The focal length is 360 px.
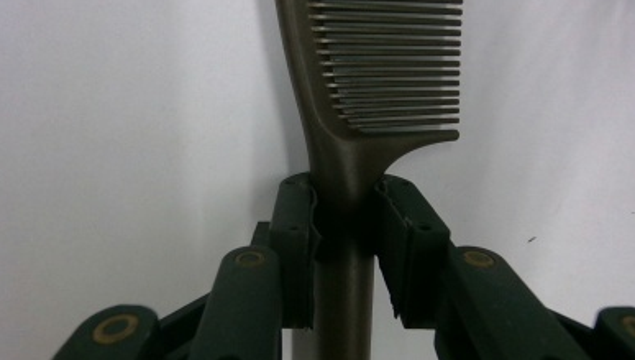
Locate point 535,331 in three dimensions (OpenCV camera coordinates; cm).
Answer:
(3.1, 2.2, 5.1)

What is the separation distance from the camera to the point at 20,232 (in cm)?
9.4

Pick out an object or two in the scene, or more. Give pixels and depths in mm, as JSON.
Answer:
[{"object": "dark comb", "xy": [378, 66], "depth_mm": 79}]

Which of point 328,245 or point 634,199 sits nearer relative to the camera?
point 328,245

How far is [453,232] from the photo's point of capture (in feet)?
0.400

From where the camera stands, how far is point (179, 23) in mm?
87

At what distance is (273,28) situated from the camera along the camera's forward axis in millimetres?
92

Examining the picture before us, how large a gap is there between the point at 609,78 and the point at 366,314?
109 mm

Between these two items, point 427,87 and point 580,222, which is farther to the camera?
point 580,222

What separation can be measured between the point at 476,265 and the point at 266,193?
0.060 meters

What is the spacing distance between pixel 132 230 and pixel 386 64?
0.081 metres

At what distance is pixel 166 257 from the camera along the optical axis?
0.104 metres

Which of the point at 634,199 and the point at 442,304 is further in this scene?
the point at 634,199

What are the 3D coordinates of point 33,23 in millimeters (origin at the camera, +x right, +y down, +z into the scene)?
(-65, -36, 81)

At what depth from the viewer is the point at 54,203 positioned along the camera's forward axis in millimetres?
93

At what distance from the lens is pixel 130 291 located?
0.344 ft

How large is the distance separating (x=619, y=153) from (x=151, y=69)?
154 mm

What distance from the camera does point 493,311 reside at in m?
0.055
